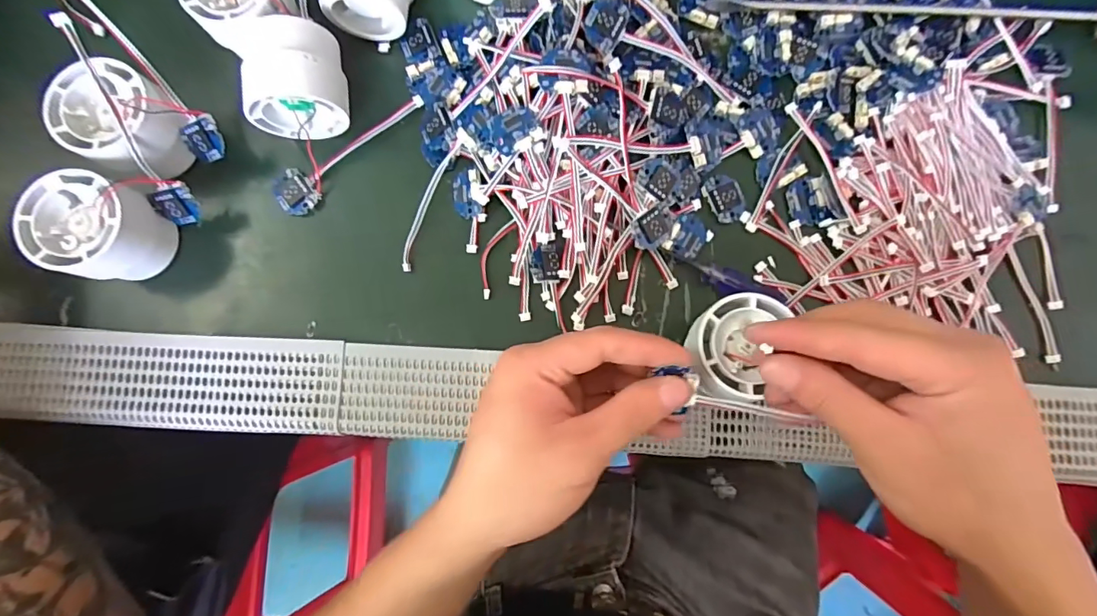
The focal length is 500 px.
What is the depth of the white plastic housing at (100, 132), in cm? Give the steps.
Opposite edges: (43, 93), (195, 157)
Real size ≈ 9.7 cm
Size in the image = √((195 − 43)² + (157 − 93)²) = 165 px
Distance = focal length × real size / size in the image = 500 × 9.7 / 165 = 29.4 cm
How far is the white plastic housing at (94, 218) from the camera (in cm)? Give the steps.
Opposite edges: (13, 209), (179, 243)
Real size ≈ 9.8 cm
Size in the image = √((179 − 13)² + (243 − 209)²) = 169 px
Distance = focal length × real size / size in the image = 500 × 9.8 / 169 = 29.0 cm
